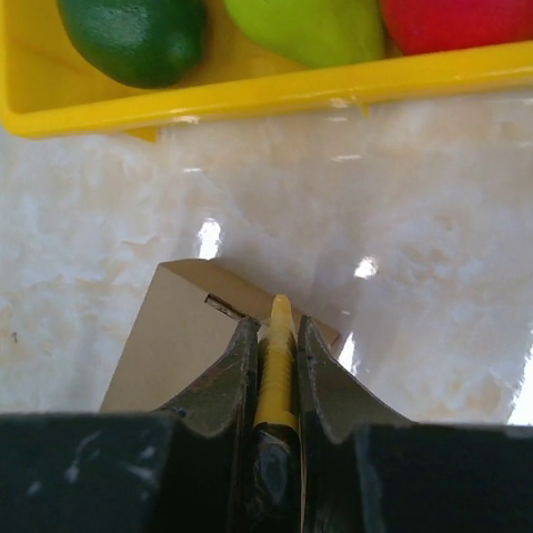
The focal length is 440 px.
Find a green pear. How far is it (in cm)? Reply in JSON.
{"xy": [318, 33], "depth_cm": 19.2}
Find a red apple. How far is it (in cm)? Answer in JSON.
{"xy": [423, 27], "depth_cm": 17.0}
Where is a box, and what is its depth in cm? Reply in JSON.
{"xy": [194, 302], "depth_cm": 21.1}
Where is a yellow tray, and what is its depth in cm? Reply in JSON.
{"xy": [48, 93], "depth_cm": 23.8}
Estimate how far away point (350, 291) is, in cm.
23.7
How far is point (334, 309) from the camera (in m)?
0.24
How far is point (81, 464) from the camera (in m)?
0.04
